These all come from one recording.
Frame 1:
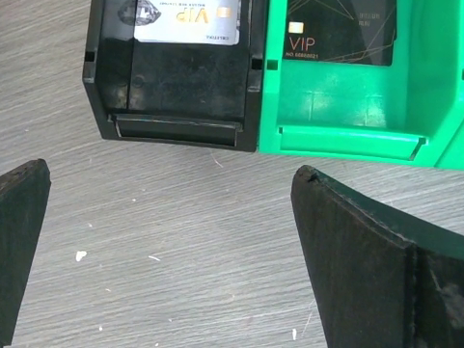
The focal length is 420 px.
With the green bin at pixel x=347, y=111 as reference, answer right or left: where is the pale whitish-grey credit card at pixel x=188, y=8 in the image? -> left
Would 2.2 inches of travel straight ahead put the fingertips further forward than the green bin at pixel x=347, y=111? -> no
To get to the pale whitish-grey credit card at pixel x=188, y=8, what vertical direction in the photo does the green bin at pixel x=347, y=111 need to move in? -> up
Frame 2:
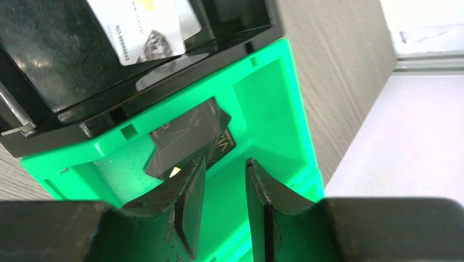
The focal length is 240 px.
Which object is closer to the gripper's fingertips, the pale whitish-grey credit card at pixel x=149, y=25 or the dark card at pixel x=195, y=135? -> the dark card
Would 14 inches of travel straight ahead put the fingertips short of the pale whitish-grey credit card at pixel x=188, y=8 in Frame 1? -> no
